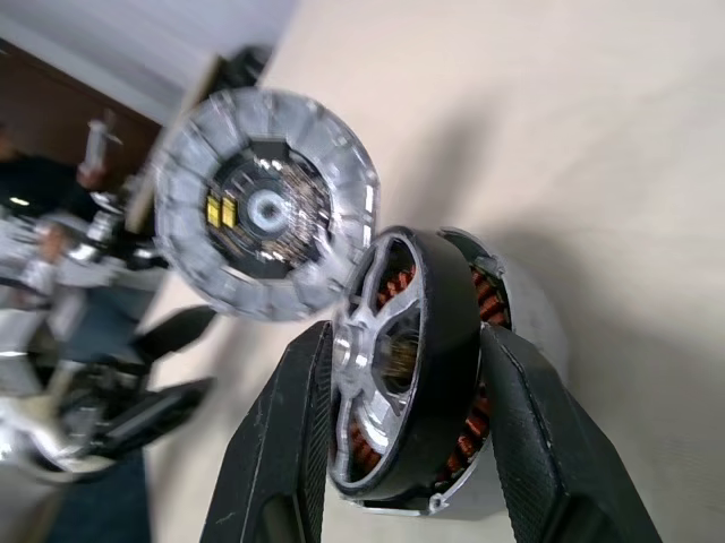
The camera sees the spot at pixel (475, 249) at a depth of 0.12m.
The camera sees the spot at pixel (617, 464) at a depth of 0.06m.
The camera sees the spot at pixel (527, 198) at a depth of 0.17m.
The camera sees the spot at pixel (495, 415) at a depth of 0.08m.
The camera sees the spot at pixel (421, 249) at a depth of 0.11m.
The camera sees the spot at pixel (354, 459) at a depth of 0.11m.
